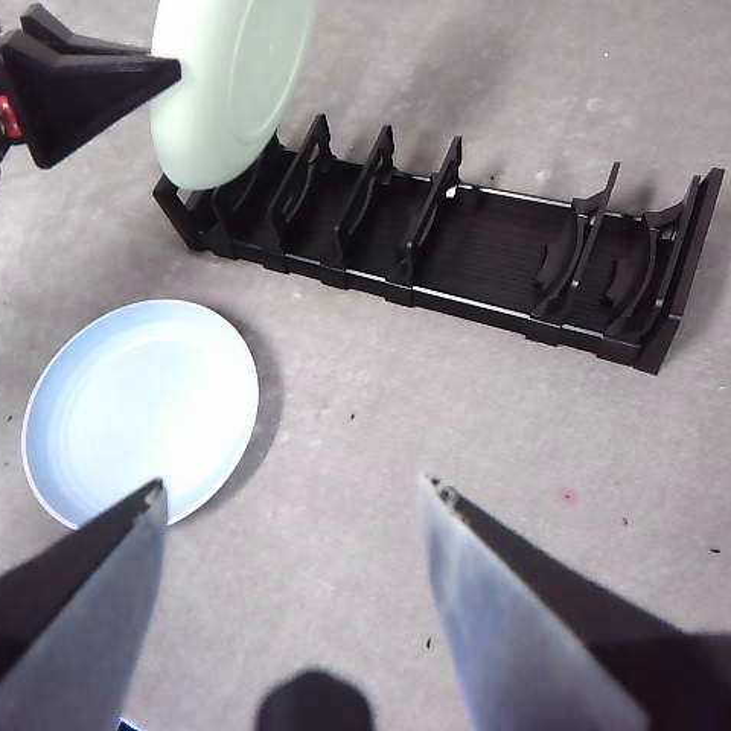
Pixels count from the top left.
Move the jaws to point at the green plate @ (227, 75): how far each way, in cm?
Answer:
Left 4.3 centimetres, up 8.3 centimetres
What is the depth value of the green plate, in cm?
Answer:
38.2 centimetres
